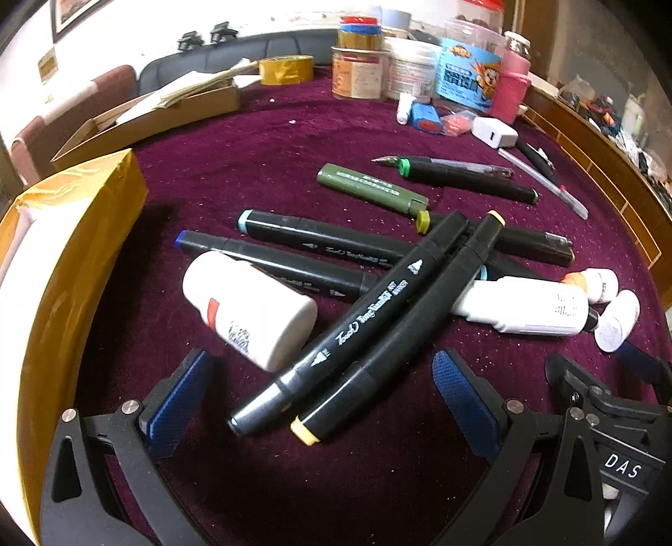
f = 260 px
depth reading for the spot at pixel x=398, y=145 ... 23.3 centimetres
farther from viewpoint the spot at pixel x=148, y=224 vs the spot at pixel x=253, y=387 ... the spot at pixel x=148, y=224
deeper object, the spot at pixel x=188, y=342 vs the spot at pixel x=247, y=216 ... the spot at pixel x=247, y=216
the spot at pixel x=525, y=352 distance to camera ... 11.4 centimetres
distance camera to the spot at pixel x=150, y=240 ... 14.7 centimetres
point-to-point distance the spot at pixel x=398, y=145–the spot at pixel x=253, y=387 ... 24.2 centimetres
